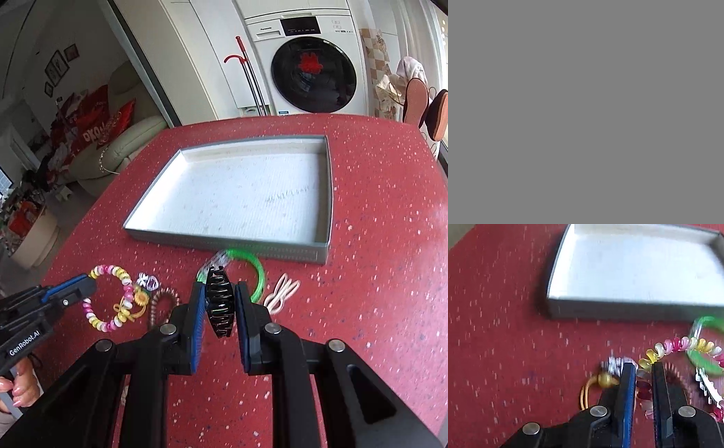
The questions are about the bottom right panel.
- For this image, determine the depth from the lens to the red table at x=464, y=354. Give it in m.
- It's 0.233 m away.
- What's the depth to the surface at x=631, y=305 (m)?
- Depth: 0.228 m.
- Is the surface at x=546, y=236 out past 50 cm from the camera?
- no
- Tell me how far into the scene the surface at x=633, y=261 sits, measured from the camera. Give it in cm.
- Somewhere near 31.3 cm.
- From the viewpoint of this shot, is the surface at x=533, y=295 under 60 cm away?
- yes
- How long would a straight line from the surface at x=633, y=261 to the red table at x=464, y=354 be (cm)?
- approx 27.0 cm
